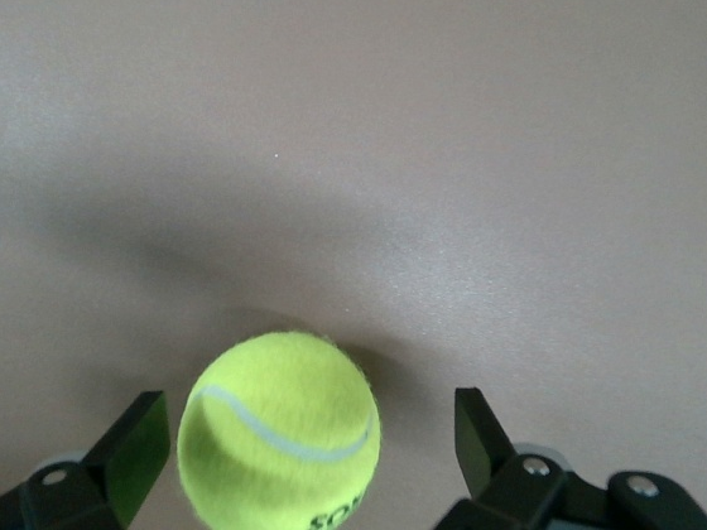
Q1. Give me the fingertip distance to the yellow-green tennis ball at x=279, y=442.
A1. Roughly 0.023m.

